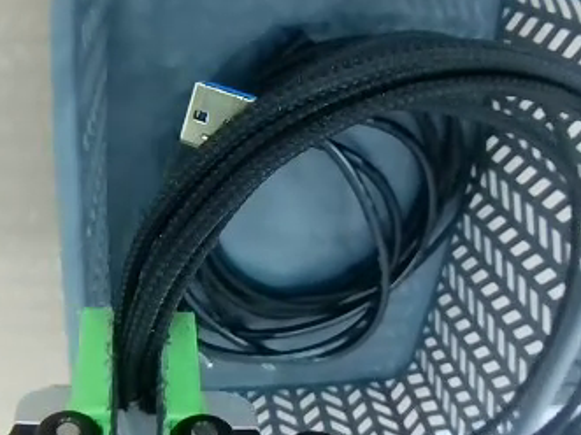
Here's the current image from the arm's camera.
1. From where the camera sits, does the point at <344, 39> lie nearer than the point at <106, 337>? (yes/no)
No
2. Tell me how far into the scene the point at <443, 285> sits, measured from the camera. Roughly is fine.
The camera is 39 centimeters from the point at <443, 285>.
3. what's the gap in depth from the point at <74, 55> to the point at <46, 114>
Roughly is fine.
Approximately 13 centimeters.
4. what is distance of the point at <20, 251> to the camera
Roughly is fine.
It's roughly 33 centimeters from the lens.
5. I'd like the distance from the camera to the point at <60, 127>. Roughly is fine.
Estimated at 17 centimeters.
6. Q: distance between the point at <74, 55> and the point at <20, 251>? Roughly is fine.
Estimated: 20 centimeters.
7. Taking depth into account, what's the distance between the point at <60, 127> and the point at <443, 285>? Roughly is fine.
I get 28 centimeters.
